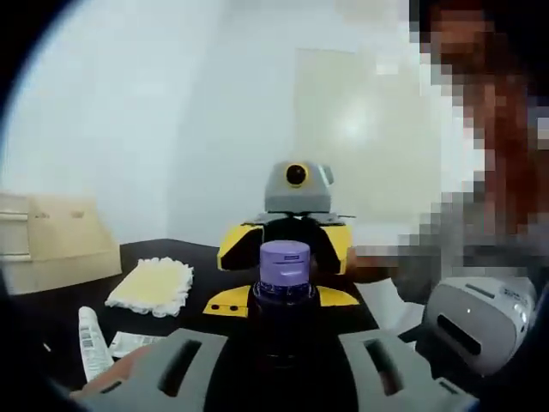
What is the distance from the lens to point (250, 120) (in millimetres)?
612

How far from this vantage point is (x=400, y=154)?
51.5 centimetres

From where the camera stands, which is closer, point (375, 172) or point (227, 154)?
point (375, 172)

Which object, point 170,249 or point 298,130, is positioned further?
point 298,130

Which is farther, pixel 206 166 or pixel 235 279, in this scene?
pixel 206 166

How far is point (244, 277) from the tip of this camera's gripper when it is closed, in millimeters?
286

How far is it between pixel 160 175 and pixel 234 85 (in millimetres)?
482

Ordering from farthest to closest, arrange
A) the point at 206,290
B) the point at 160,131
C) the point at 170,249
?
1. the point at 160,131
2. the point at 170,249
3. the point at 206,290

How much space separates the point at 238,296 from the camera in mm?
87

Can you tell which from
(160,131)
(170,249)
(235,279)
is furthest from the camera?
(160,131)

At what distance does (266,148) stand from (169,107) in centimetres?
48.0

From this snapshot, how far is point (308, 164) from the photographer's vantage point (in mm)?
197

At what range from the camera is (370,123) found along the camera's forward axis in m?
0.53

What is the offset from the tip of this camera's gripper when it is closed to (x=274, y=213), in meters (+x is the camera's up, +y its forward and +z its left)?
(0.043, 0.080, 0.002)

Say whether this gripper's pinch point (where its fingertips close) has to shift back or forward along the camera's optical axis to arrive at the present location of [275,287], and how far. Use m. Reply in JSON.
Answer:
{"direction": "back", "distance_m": 0.041}

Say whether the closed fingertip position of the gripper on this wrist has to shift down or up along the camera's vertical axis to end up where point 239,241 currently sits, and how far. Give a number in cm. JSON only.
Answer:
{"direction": "up", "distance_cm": 3.0}

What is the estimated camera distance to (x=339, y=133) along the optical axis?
0.56 m

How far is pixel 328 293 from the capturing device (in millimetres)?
90

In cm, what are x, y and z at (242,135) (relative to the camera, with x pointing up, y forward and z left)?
(25.8, 61.7, 13.0)

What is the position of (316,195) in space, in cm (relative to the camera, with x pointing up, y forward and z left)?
(1.2, 19.6, -4.1)

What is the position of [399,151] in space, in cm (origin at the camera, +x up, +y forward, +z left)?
(19.3, 51.5, -42.4)

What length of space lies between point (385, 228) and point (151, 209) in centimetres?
85.2

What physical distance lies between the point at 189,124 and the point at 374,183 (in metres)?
0.76

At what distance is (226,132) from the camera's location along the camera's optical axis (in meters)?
0.63

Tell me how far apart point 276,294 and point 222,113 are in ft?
2.37

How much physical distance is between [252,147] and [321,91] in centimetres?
33.4

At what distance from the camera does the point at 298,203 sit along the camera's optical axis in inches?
7.85
